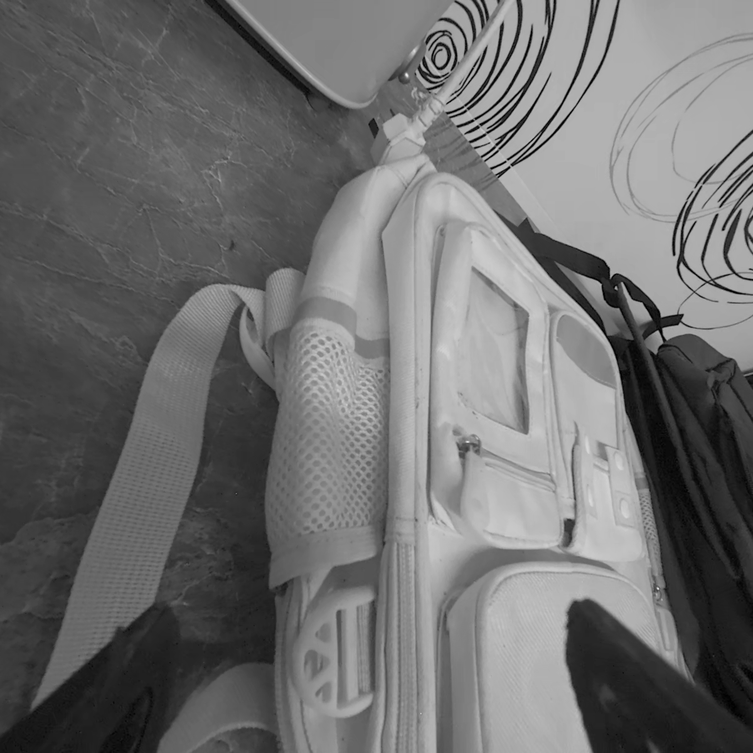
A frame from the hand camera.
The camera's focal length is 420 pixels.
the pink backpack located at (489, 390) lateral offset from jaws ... right 64 mm
